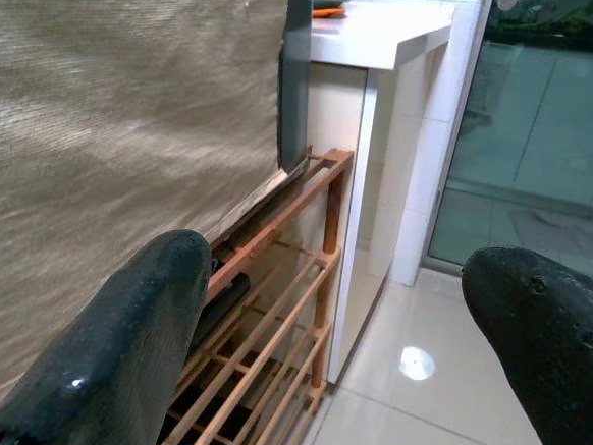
distance the spot at column 146, row 103 and the spot at column 230, row 374
[mm] Reply in plain English. Answer: It comes to 344 millimeters.
Is the spot at column 146, row 103 more remote from the camera than the spot at column 217, row 176? (yes/no) Answer: no
what's the gap in depth from the spot at column 232, row 247 to the spot at column 230, row 374
[mm] Reply in plain English. Answer: The spot at column 230, row 374 is 76 millimeters farther back.
What is the depth value of the spot at column 400, row 345, in mm? Reply in plain English. Answer: 1018 millimeters.
Along the viewing direction, how far away is the spot at column 495, row 283, in mm? Reply in plain English. Answer: Its depth is about 86 millimeters.
